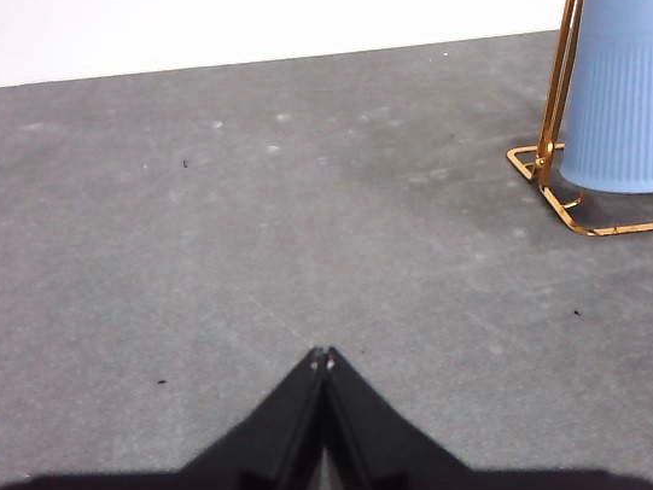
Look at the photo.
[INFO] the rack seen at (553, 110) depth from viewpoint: 15.0 in
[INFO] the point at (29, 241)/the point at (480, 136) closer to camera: the point at (29, 241)
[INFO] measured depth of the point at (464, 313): 11.8 in
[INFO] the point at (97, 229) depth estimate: 15.2 in
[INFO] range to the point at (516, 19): 29.0 in
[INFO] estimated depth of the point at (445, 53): 26.8 in
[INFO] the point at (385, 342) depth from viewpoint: 11.2 in
